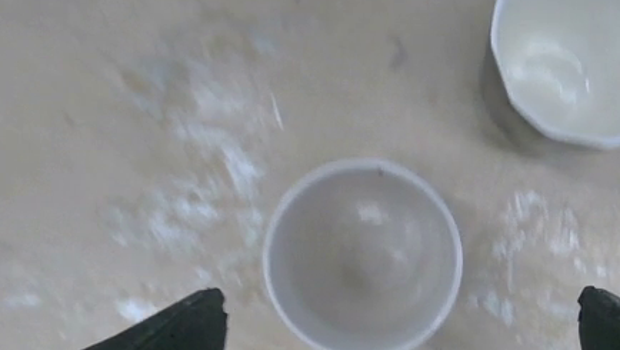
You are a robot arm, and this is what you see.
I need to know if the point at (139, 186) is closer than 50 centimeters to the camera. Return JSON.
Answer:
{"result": true}
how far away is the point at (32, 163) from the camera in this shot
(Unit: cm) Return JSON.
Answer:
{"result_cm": 38.6}
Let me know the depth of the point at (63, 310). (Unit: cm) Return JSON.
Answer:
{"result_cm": 37.9}
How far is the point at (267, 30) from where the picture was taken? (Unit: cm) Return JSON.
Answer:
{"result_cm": 36.5}
